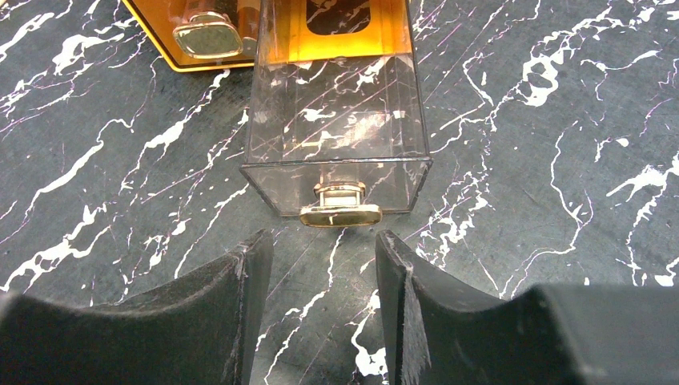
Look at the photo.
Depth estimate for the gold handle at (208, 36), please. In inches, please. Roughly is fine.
It's roughly 8 inches from the lens.
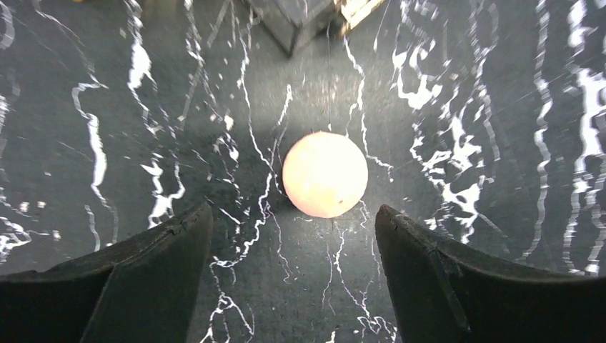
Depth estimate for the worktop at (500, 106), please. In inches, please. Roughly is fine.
It's roughly 9 inches from the lens.
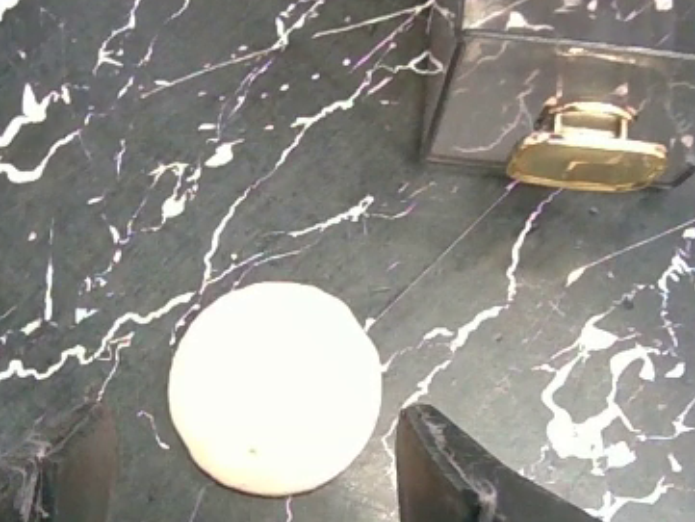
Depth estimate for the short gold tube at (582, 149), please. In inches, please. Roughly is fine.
It's roughly 8 inches from the lens.
